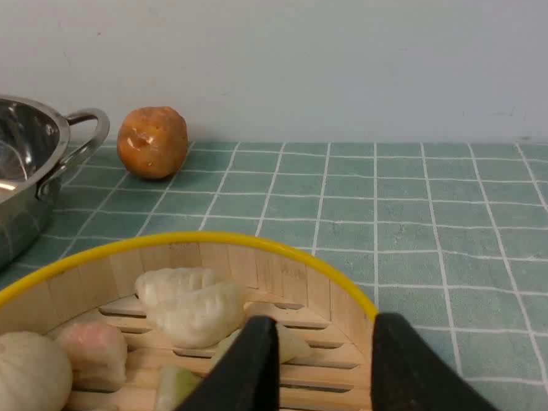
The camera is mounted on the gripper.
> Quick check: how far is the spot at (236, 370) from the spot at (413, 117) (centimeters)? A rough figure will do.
Straight line: 52 centimetres.
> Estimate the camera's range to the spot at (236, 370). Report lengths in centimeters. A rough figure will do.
It's 9 centimetres away.
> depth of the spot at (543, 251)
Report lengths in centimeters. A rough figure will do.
Roughly 41 centimetres.
